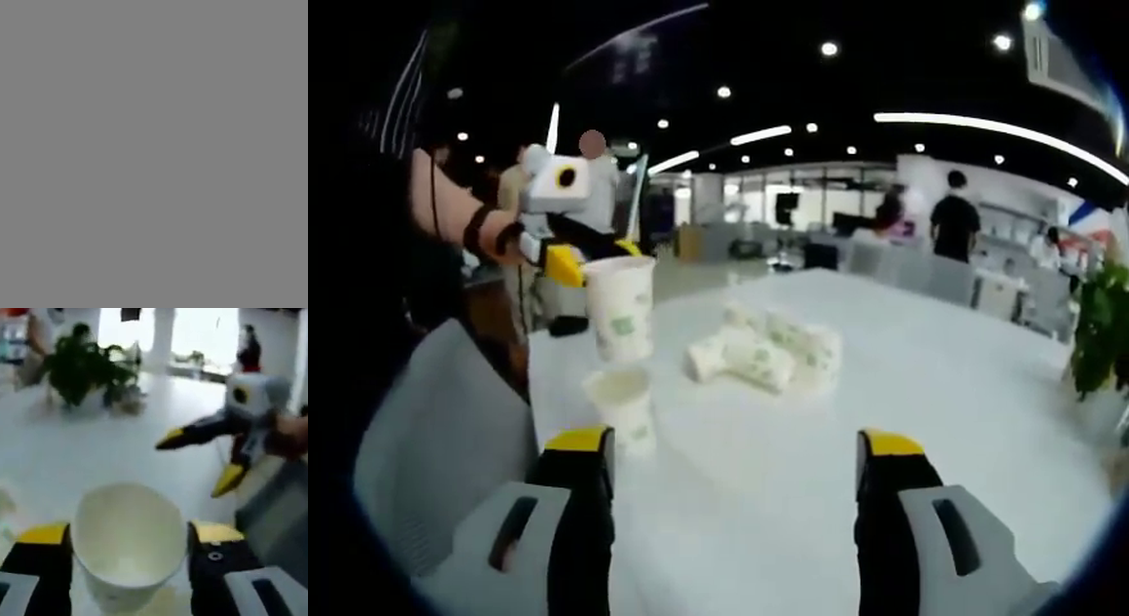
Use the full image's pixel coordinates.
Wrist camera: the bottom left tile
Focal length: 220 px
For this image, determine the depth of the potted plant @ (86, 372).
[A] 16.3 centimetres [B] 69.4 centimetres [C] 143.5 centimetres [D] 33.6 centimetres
B
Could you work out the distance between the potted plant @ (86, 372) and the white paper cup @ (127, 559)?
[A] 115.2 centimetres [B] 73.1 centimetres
B
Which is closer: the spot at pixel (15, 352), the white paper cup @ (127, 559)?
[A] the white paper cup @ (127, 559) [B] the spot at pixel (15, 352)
A
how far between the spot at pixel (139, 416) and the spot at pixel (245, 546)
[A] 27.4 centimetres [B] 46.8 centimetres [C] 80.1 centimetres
C
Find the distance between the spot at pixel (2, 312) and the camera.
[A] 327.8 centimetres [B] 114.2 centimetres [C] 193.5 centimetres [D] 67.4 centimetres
A
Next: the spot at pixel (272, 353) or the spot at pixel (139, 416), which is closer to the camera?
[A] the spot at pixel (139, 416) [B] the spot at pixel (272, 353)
A
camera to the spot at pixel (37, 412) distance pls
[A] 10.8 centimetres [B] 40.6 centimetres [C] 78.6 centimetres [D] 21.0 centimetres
C
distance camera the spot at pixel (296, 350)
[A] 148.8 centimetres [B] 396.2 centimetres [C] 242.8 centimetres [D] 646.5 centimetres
B
